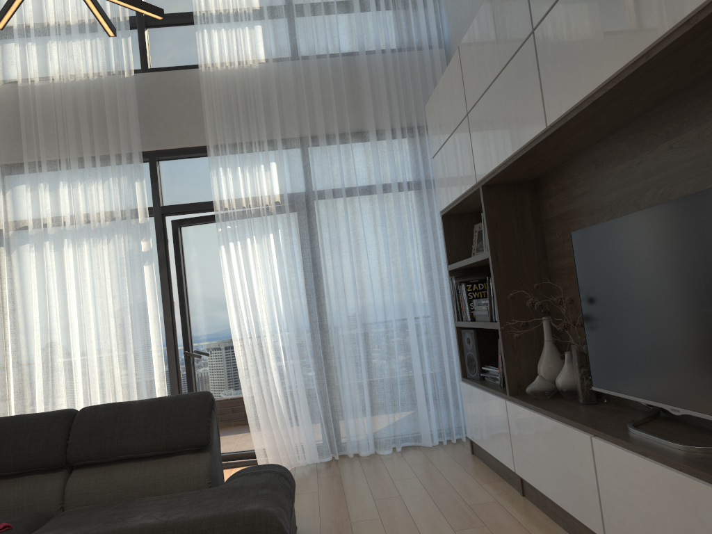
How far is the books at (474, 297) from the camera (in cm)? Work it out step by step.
Edge pixels: (476, 279), (478, 320)
Actual size ≈ 26.3 cm
Apparent size = √((478 - 476)² + (320 - 279)²) = 41 px
Focal length ≈ 620 px
Distance from the camera = focal length · actual size / apparent size = 620 · 26.3 / 41 = 397.7 cm
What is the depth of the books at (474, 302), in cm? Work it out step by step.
Edge pixels: (475, 280), (475, 320)
Actual size ≈ 26.5 cm
Apparent size = 320 - 280 = 40 px
Distance from the camera = focal length · actual size / apparent size = 620 · 26.5 / 40 = 410.8 cm
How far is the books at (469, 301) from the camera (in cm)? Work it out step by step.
Edge pixels: (472, 280), (472, 321)
Actual size ≈ 27.6 cm
Apparent size = 321 - 280 = 41 px
Distance from the camera = focal length · actual size / apparent size = 620 · 27.6 / 41 = 417.4 cm
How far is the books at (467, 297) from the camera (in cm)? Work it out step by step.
Edge pixels: (471, 277), (471, 321)
Actual size ≈ 30.5 cm
Apparent size = 321 - 277 = 44 px
Distance from the camera = focal length · actual size / apparent size = 620 · 30.5 / 44 = 429.8 cm
